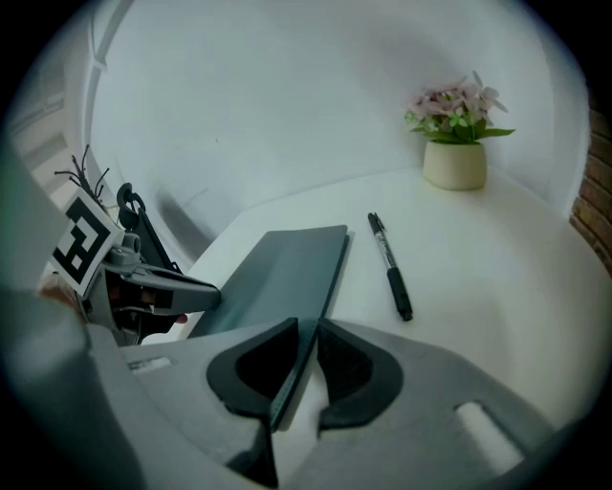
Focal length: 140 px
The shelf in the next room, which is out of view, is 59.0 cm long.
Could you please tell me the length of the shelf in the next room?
59.0 cm

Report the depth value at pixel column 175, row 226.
720 millimeters, roughly.

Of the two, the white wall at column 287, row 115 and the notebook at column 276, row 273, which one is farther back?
the white wall

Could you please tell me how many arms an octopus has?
Eight

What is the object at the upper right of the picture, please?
A pot of pink flowers

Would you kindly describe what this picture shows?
A wide-angle view from a gripper shows a white table with a dark grey-green folder or notebook, a black pen and a pot of pink flowers, with another gripper at the left.

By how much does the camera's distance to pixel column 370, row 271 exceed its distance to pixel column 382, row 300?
28 millimeters farther.

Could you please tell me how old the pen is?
I can't tell from the photo.

